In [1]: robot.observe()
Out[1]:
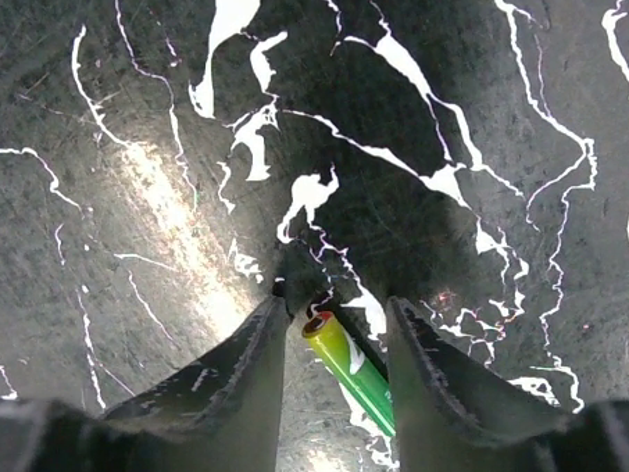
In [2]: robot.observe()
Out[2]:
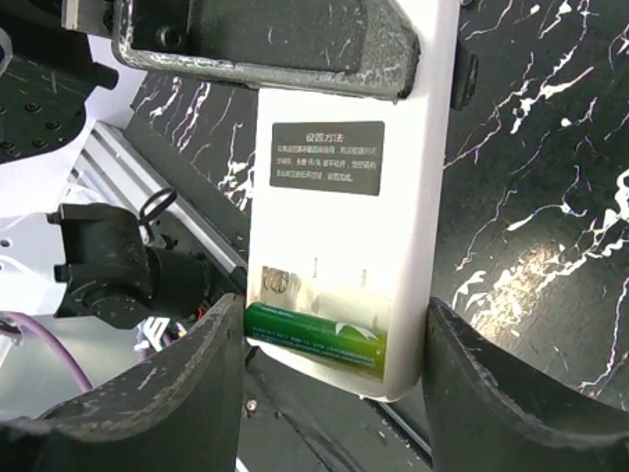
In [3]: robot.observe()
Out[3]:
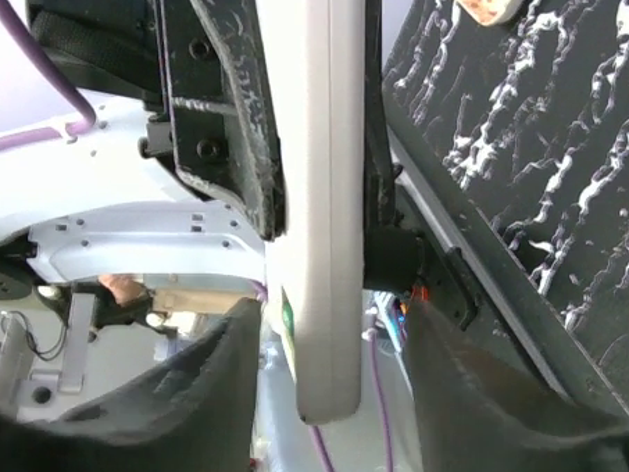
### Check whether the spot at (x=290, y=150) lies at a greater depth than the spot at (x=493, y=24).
No.

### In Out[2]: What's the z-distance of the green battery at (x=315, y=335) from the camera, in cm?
13.3

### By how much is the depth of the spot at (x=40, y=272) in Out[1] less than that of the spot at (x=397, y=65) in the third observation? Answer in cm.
49.6

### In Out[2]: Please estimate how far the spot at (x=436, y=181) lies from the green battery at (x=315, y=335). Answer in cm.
4.7

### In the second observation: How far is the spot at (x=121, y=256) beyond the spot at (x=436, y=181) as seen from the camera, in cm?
30.4

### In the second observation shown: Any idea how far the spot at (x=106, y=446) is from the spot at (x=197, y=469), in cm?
3.7

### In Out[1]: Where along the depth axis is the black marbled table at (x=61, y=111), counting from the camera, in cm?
13.4

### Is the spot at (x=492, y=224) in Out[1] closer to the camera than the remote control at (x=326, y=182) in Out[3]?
No.

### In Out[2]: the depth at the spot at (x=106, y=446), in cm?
5.6

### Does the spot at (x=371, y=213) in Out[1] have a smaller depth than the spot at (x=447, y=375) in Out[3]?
No.

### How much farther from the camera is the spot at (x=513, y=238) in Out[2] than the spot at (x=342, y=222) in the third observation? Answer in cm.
24.6

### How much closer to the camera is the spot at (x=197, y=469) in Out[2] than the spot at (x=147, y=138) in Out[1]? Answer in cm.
4.6

